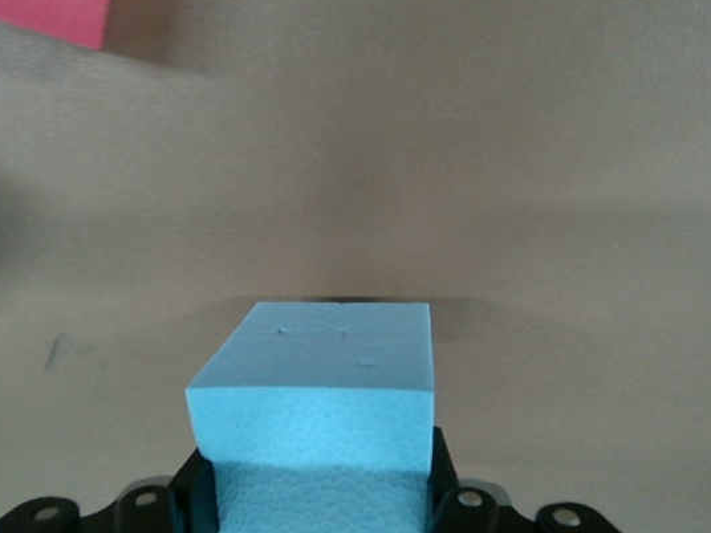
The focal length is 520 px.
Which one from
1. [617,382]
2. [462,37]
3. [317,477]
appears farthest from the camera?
[617,382]

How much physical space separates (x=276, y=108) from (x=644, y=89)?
0.129 metres

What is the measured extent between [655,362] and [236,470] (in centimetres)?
16.6

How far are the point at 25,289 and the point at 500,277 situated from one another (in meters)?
0.194

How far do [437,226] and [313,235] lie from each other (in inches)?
1.85

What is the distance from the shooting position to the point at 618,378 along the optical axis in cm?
20.4

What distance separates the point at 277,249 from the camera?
0.658 feet

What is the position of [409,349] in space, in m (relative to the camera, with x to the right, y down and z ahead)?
(0.015, 0.022, 0.139)

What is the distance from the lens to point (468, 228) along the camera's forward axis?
193mm

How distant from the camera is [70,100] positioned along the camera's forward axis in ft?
0.629

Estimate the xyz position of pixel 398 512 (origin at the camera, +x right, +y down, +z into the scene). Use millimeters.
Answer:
(11, 60, 124)

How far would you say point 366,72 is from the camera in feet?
0.597

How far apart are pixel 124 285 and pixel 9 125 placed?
0.074m

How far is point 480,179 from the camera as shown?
188 millimetres

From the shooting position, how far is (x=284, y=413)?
0.122 m

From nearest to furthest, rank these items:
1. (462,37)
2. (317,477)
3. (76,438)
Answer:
(317,477) → (462,37) → (76,438)

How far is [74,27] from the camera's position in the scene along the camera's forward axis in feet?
0.550

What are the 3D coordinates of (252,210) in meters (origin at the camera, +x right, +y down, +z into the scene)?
(-0.039, -0.021, 0.197)

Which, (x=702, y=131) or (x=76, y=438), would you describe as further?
(x=76, y=438)

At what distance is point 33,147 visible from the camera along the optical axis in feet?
0.648

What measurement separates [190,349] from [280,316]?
2.60 inches

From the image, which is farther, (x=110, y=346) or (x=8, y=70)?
(x=110, y=346)
